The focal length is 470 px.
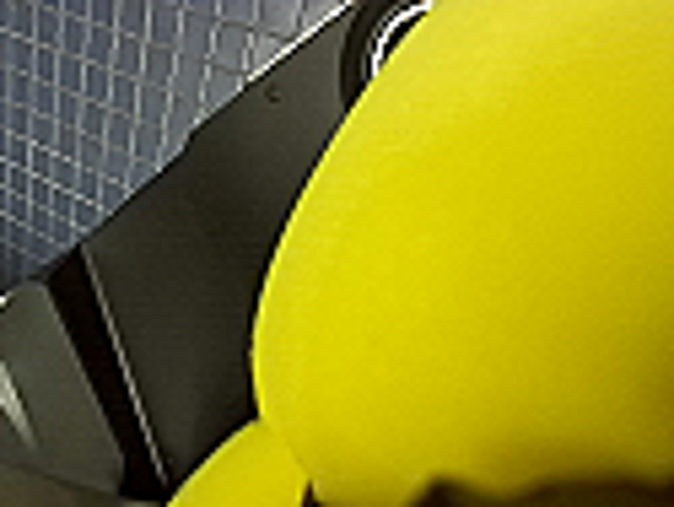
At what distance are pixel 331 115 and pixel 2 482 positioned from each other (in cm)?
23.3

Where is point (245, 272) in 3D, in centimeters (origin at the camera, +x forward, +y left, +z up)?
(29.8, 5.9, -1.2)

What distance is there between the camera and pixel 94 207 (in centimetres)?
72.6

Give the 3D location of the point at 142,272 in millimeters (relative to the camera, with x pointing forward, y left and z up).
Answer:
(399, 170, -17)

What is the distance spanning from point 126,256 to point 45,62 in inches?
18.58

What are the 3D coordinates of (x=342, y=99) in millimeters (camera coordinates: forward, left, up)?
(247, -2, 80)

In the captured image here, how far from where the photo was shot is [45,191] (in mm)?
756

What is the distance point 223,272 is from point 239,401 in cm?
10.1

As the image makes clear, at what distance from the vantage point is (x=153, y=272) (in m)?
0.393

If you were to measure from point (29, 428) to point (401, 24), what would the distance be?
1.650 ft

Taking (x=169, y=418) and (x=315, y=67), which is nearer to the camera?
(x=315, y=67)

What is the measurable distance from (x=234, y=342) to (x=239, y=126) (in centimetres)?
16.4

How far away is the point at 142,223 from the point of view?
395mm

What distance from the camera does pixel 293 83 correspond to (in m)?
0.260

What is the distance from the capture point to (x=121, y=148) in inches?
26.52

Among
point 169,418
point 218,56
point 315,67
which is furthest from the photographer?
point 218,56

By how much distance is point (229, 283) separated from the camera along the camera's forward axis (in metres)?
0.353

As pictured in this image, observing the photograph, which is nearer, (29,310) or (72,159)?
(29,310)

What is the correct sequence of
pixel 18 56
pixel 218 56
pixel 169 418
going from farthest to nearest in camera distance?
pixel 18 56
pixel 218 56
pixel 169 418

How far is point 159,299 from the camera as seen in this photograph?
39.3cm

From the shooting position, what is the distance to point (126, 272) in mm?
410

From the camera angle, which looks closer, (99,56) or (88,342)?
(88,342)

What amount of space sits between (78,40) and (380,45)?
0.614 meters
